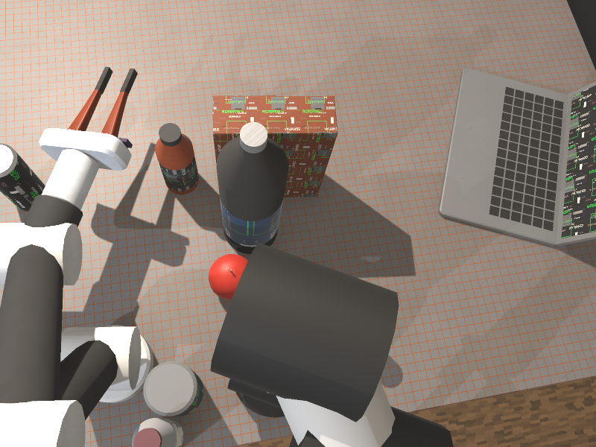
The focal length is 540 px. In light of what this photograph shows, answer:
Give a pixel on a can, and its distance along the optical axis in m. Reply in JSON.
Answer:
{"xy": [173, 390], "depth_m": 0.666}

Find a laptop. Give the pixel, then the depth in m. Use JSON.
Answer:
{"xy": [522, 159], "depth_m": 0.951}

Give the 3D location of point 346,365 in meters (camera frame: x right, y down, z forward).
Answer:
(0.031, 0.090, 0.342)

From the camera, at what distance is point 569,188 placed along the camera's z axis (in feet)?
3.026

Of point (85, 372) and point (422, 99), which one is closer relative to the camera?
point (85, 372)

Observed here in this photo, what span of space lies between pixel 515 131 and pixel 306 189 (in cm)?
40.5

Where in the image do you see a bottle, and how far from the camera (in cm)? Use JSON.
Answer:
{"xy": [176, 159], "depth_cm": 77.4}

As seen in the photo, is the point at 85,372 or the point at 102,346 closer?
the point at 85,372

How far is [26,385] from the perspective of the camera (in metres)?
0.466

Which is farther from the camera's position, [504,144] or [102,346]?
[504,144]

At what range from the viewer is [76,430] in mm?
459

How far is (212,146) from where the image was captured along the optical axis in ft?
3.011

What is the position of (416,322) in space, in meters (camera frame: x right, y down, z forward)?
(0.187, 0.157, 0.848)

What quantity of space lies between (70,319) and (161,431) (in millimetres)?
260

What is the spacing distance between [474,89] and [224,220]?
0.543 metres

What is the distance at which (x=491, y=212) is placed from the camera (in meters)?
0.910

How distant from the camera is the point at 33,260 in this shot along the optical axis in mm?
624

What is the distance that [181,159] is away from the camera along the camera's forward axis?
30.62 inches

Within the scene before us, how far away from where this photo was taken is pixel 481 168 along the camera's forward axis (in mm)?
938

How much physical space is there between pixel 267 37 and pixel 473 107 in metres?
0.400
